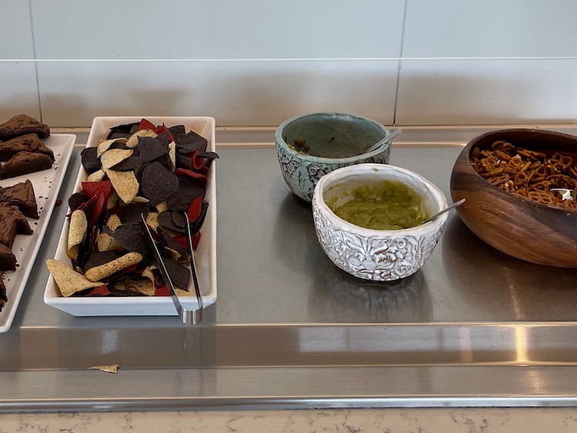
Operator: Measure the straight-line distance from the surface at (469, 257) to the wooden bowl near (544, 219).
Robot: 15.4 centimeters
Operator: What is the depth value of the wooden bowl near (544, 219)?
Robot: 120.7 centimeters
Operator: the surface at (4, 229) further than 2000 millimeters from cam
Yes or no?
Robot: No
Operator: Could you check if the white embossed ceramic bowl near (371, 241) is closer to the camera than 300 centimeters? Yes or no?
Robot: Yes
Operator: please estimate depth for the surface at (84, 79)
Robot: 162.2 centimeters
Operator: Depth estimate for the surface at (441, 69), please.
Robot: 159.8 centimeters
